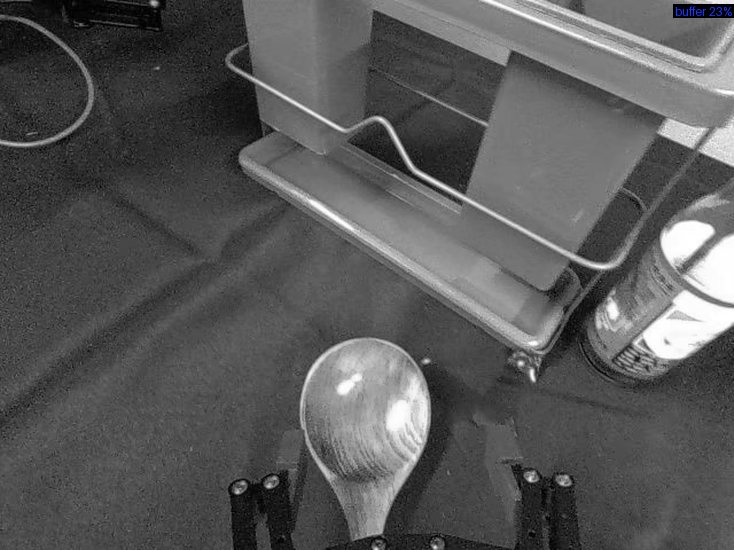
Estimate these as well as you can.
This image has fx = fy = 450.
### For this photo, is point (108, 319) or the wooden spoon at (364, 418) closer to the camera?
The wooden spoon at (364, 418).

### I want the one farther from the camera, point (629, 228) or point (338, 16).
Point (629, 228).

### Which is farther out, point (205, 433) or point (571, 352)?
Point (571, 352).

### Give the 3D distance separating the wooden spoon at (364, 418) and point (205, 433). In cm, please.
7.9 centimetres.

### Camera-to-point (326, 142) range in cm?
26.8 centimetres.

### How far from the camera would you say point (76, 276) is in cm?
26.6 centimetres.

